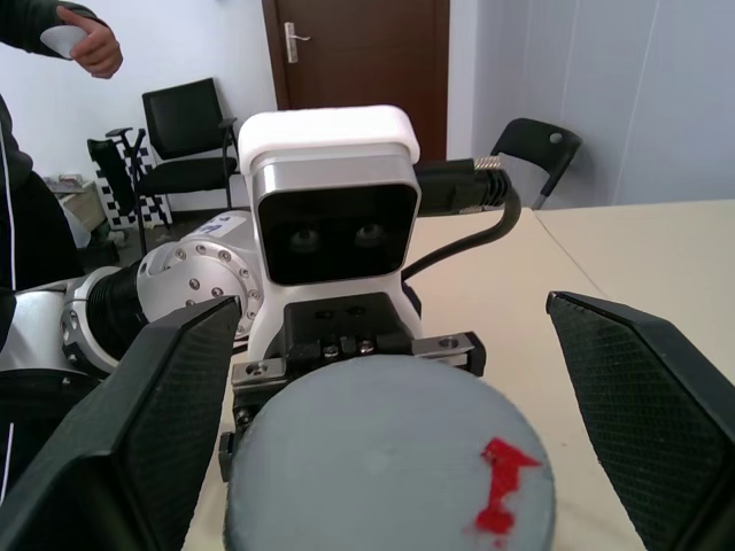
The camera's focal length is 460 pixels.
> What distance separates the spot at pixel <365, 308> from the camera?
0.141 metres
> What distance separates the spot at pixel <79, 339> from the camera?
0.233 metres
> What distance separates the spot at pixel <450, 412> from the camera?
0.075 metres
> What distance separates the spot at pixel <461, 513> from the camera?
0.062 metres
> What distance separates the spot at pixel <488, 519> from the camera?
0.063 metres
